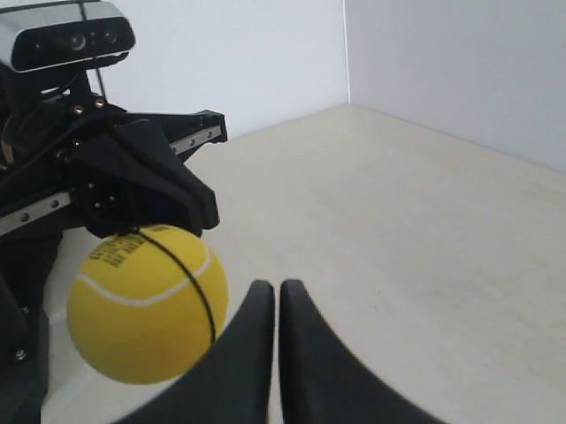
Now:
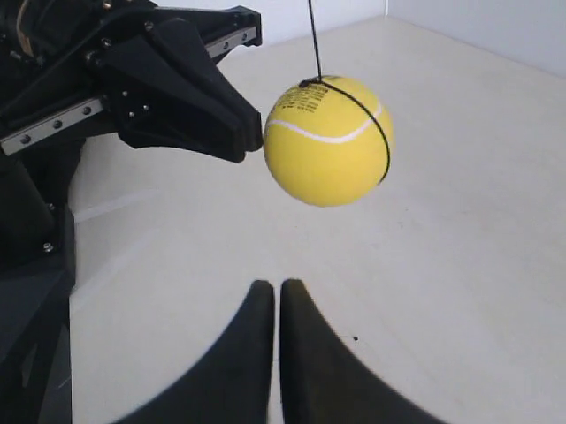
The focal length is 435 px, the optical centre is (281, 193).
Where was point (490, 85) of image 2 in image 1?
[448, 166]
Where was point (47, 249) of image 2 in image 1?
[19, 357]
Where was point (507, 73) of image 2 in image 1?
[462, 154]
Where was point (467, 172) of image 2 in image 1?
[434, 252]
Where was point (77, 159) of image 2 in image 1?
[53, 258]
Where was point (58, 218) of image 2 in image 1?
[32, 323]
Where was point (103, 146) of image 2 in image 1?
[79, 242]
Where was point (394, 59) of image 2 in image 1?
[359, 144]
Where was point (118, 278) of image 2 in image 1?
[92, 384]
